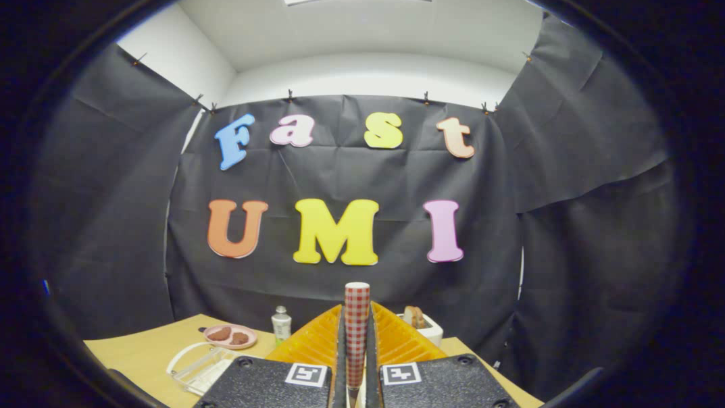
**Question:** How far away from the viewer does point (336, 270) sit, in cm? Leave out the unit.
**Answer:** 82.4

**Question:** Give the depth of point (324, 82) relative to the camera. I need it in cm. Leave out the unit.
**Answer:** 125.7

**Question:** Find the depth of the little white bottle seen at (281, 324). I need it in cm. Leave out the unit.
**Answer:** 53.4

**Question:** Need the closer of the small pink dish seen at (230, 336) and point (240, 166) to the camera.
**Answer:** small pink dish seen at (230, 336)

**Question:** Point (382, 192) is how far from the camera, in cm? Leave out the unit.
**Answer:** 93.1

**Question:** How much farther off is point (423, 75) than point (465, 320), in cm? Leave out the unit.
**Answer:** 51.0

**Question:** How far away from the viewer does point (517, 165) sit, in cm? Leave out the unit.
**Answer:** 86.6

